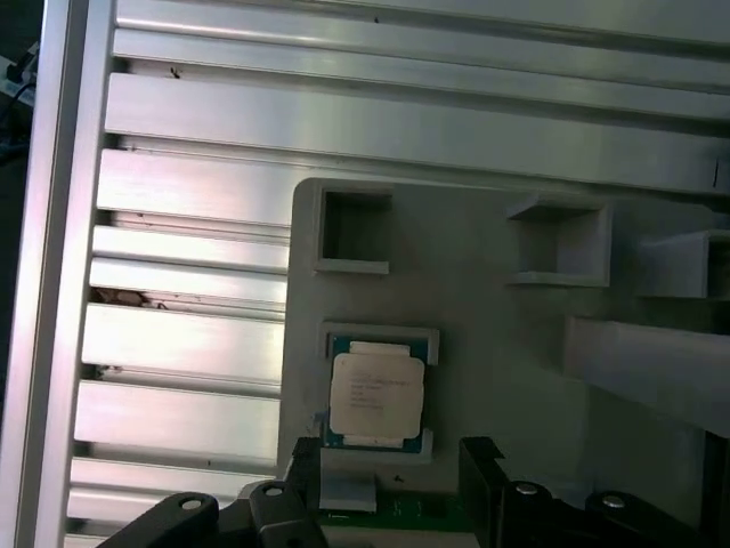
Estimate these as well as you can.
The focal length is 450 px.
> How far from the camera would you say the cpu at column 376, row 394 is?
Approx. 20.9 cm
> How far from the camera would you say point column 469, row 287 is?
Approx. 22.5 cm
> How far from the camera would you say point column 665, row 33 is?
Approx. 23.2 cm
